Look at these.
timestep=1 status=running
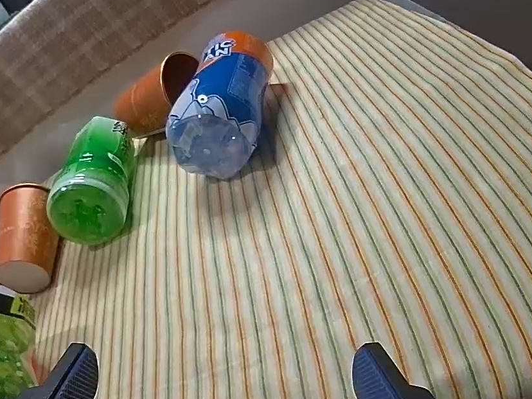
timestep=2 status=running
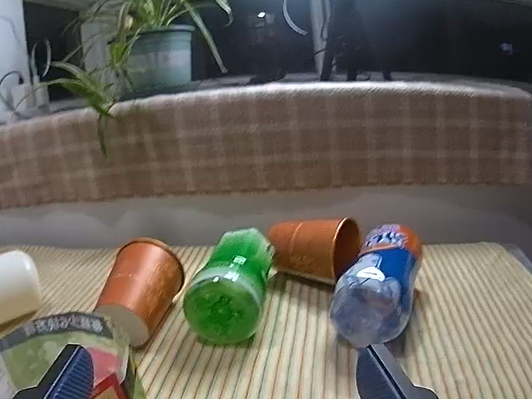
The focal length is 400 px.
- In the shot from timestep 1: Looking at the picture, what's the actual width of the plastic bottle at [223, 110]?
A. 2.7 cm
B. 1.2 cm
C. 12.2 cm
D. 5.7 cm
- D.
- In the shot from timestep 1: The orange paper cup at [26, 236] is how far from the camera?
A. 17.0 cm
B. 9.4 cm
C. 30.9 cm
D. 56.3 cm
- C.
